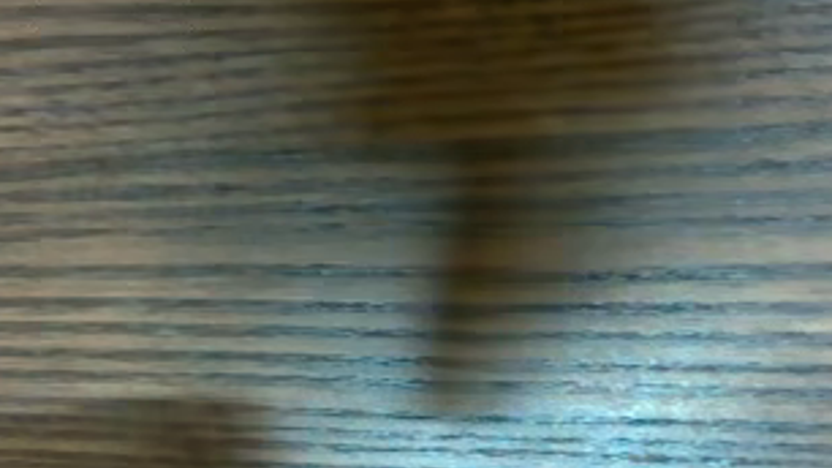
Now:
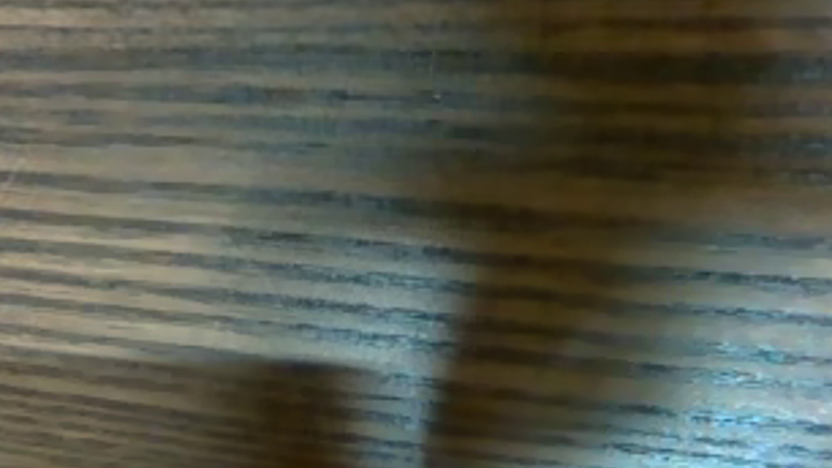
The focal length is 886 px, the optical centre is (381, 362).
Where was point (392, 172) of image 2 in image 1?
[273, 245]
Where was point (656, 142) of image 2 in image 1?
[473, 207]
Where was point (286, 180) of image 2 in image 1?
[187, 257]
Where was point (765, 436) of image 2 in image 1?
[596, 432]
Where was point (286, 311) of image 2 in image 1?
[199, 363]
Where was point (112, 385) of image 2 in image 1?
[59, 438]
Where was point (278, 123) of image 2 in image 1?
[176, 212]
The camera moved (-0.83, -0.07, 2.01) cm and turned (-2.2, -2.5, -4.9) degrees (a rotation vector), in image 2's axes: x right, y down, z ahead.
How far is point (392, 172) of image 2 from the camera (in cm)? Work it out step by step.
Same point in image 1: (273, 245)
Lens distortion: small
With the camera's turn undone = (273, 245) rotated by (2.2, 2.5, 4.9) degrees = (323, 204)
Shift in x = 323 - 392 = -69 px
Pixels from centre = 323 - 381 = -58 px
Depth = (focal length * move right - pixels from centre * move ahead) / shift = (886 * (-0.83) - (-58) * 2.01) / (-69) = (-735.38 - (-116.58)) / (-69) = -618.8 / (-69) = 9.0 cm
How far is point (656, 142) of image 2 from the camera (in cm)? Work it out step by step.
Same point in image 1: (473, 207)
Lens distortion: small
With the camera's turn undone = (473, 207) rotated by (2.2, 2.5, 4.9) degrees = (528, 181)
Shift in x = 528 - 656 = -128 px
Pixels from centre = 528 - 381 = 147 px
Depth = (focal length * move right - pixels from centre * move ahead) / shift = (886 * (-0.83) - 147 * 2.01) / (-128) = (-735.38 - 295.47) / (-128) = -1030.85 / (-128) = 8.1 cm
